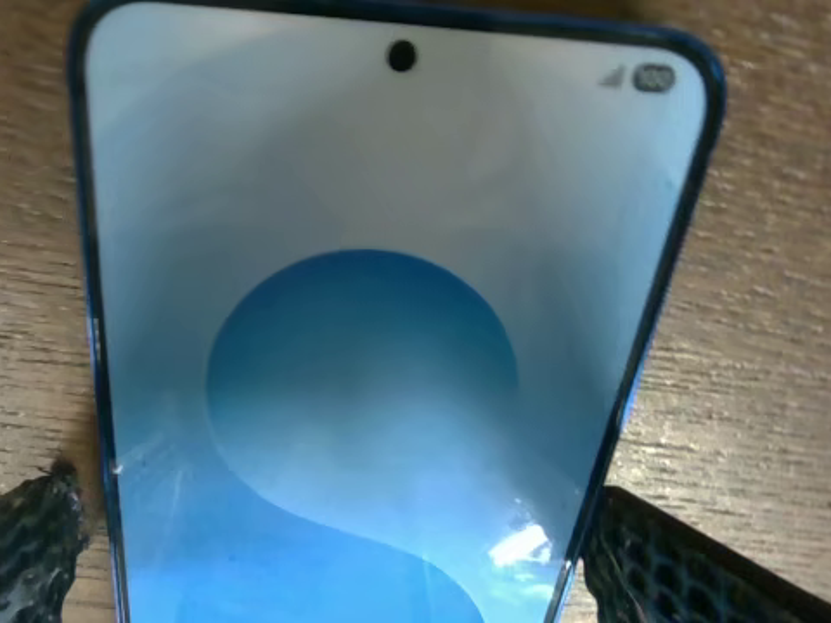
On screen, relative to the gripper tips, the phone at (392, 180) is higher.
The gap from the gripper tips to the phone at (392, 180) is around 5.6 cm.
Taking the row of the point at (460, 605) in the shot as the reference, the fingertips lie above it.
